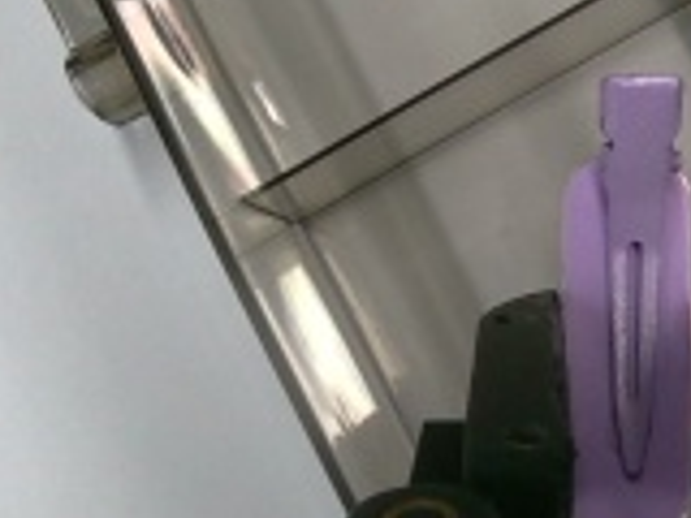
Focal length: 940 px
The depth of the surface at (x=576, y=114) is 0.124 m.
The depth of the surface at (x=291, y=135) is 0.135 m.
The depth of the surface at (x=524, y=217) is 0.124 m.
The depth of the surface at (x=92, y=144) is 0.145 m.
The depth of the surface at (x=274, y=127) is 0.136 m.
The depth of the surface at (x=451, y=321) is 0.126 m.
